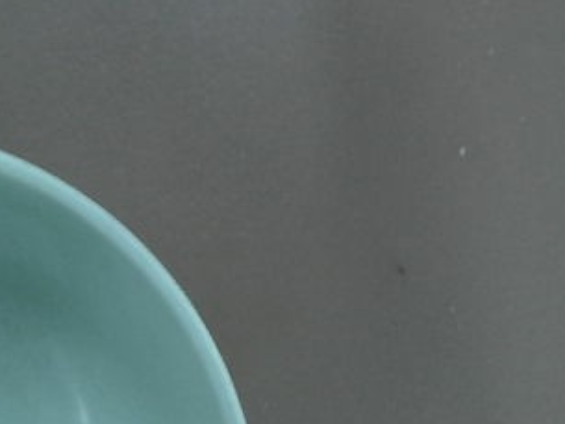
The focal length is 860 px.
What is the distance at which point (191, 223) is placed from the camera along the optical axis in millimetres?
197

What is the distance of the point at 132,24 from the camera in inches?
7.67

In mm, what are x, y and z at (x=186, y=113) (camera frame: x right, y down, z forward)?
(-22, -23, 197)

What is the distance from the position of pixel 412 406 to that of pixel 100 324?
7.9 cm

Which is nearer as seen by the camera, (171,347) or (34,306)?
(171,347)

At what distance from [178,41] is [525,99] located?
0.277ft

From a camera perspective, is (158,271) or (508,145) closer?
(158,271)

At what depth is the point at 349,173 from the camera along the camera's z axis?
0.205 meters

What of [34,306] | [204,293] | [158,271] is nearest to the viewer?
[158,271]

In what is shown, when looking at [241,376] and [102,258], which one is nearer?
[102,258]

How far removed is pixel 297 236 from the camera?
20.3 centimetres

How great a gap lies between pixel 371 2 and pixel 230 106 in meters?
0.042

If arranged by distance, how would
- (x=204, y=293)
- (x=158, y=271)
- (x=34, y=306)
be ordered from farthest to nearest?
(x=204, y=293)
(x=34, y=306)
(x=158, y=271)

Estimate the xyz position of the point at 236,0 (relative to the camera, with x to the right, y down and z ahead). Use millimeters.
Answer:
(-11, -50, 200)

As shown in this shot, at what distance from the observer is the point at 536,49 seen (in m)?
0.215

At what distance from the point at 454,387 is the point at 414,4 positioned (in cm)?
9.1

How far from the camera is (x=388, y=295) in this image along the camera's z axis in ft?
0.680

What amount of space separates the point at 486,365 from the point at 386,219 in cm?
4.1

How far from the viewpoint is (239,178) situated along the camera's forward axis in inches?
7.87

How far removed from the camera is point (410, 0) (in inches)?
8.22

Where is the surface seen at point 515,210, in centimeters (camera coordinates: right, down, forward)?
(5.5, -0.1, 21.4)

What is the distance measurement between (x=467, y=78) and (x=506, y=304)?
54mm

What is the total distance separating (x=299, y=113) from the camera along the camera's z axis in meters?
0.203
